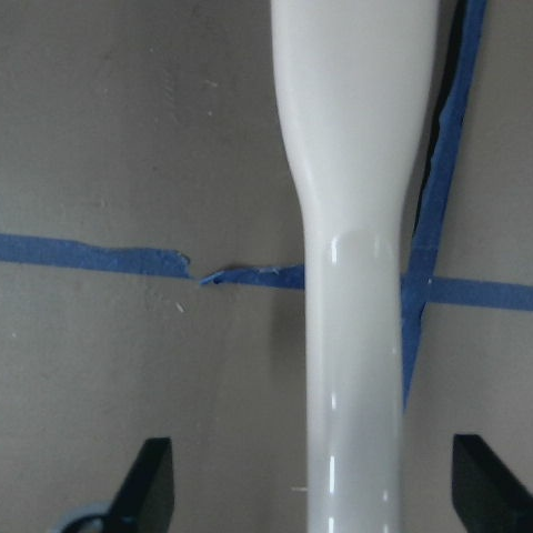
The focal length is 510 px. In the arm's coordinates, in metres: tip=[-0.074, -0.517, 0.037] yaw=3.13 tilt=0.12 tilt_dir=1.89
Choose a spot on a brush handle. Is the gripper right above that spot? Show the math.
Brush handle: pixel (352, 60)
Where the gripper would land: (299, 396)
Error right in the image ~ 0.006 m
Error up in the image ~ 0.112 m
Image right, in the arm's axes = (cos(yaw), sin(yaw)) = (cos(3.13), sin(3.13)) = (-1.000, 0.012)
Image up, in the arm's axes = (-sin(yaw), cos(yaw)) = (-0.012, -1.000)
Move = error right * image right + error up * image up = 0.006 * (-1.000, 0.012) + 0.112 * (-0.012, -1.000) = (-0.007, -0.112) m
Goal = tip + move = (-0.074, -0.517) + (-0.007, -0.112) = (-0.081, -0.629) m
Length of the move = sqrt((-0.007)**2 + (-0.112)**2) = 0.112 m
Lined up (within 0.02 m)? 0.112 >= 0.02, so no
